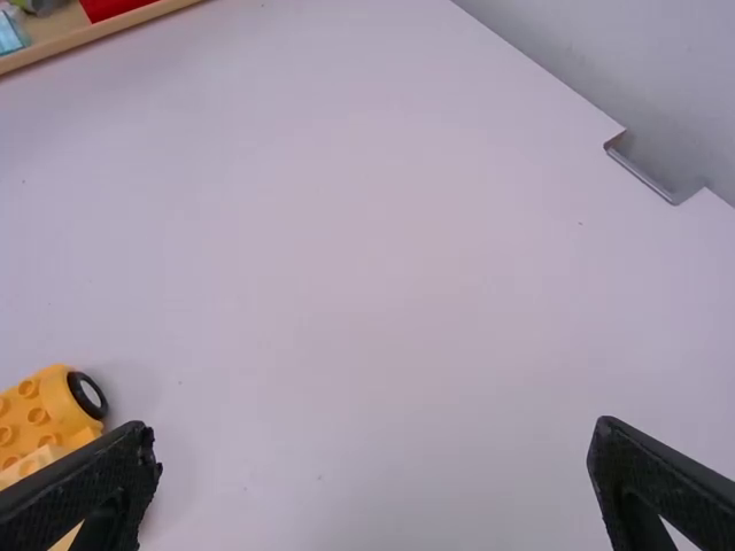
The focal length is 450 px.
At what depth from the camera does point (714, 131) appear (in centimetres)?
30.1

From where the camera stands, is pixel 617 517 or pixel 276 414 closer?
pixel 617 517

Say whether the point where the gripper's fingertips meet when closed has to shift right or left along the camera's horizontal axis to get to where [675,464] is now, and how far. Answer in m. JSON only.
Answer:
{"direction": "right", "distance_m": 0.048}

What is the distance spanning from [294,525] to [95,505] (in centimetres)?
15.2

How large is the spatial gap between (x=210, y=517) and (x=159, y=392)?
7.0 cm

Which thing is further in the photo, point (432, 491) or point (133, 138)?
point (133, 138)

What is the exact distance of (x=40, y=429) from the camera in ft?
0.69

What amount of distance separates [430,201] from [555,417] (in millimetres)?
150

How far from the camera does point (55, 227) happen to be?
291 millimetres

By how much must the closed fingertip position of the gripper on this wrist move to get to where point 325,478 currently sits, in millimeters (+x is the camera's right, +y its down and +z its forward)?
(-22, 61, 123)

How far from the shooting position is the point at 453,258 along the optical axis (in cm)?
27.6

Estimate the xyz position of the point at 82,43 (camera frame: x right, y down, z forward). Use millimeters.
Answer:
(-242, -201, 376)

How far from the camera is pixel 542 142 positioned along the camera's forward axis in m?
0.32

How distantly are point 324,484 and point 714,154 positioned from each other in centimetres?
33.1

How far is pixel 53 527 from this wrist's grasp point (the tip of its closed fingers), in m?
0.06

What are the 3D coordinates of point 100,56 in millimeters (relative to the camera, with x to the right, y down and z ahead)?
(-225, -188, 373)

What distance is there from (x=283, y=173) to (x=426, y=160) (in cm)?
10.0

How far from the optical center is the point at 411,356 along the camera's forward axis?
24.7 cm

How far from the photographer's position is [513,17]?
388mm

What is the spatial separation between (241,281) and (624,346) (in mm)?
222

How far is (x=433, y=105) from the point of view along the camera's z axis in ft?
1.12

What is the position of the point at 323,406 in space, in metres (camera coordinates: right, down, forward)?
(-0.024, 0.066, 0.234)

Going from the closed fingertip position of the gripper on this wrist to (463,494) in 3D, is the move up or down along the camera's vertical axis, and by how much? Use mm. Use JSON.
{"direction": "down", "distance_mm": 67}

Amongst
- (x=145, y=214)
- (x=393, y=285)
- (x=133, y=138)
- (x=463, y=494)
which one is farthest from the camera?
(x=133, y=138)

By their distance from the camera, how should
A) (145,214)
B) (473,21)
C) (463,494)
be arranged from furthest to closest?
(473,21)
(145,214)
(463,494)

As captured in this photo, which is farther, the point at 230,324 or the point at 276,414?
the point at 230,324

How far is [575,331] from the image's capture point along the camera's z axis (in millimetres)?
253
